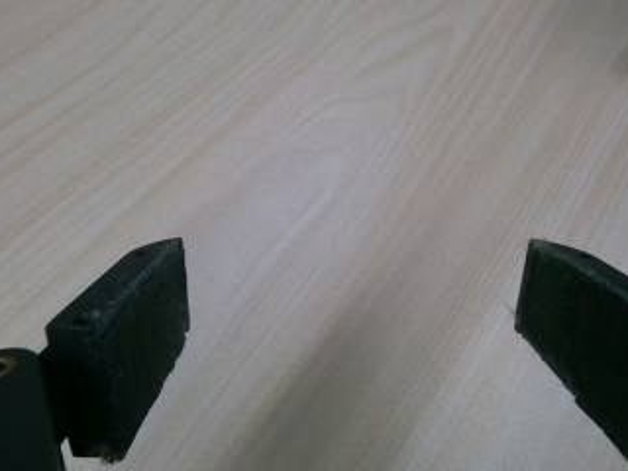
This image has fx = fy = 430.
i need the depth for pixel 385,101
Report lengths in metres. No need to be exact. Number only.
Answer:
0.21
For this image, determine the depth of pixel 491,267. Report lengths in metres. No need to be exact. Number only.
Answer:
0.17
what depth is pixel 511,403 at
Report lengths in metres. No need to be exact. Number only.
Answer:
0.15
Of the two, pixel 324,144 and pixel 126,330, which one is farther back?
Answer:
pixel 324,144
